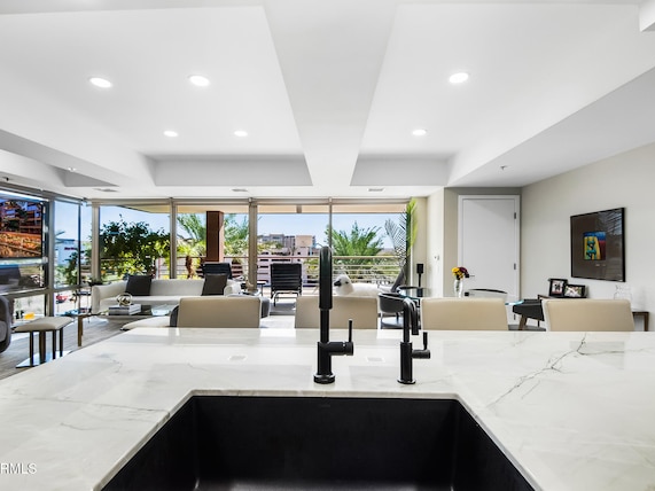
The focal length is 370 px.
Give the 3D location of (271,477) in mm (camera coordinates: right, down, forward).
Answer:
(-141, 583, 930)

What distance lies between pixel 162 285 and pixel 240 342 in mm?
5656

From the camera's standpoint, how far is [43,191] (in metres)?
5.96

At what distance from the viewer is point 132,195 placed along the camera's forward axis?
660 cm

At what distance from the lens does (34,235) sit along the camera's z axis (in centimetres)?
595

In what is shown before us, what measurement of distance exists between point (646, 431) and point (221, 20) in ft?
8.07

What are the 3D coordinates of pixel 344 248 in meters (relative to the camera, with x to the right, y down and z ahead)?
(0.34, 0.06, 7.51)

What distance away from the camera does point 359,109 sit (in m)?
2.70

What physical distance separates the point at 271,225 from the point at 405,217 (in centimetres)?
263

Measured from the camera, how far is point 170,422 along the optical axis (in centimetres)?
82

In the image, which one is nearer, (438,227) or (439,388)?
(439,388)

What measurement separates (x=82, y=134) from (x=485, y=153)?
14.1ft

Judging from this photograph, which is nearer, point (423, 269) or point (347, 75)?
point (347, 75)

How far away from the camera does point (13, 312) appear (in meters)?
5.50

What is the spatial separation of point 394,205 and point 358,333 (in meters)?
5.89

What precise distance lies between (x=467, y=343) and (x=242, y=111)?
2970 mm

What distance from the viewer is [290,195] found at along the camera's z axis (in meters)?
6.85

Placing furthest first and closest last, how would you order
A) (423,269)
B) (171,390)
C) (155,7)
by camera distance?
1. (423,269)
2. (155,7)
3. (171,390)

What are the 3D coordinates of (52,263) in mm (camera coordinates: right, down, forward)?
(-4657, 302, 6208)

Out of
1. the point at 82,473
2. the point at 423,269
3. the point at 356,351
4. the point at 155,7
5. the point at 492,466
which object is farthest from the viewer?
the point at 423,269

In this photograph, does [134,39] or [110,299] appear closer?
[134,39]

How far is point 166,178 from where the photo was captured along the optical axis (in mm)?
5533

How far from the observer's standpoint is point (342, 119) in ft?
9.54
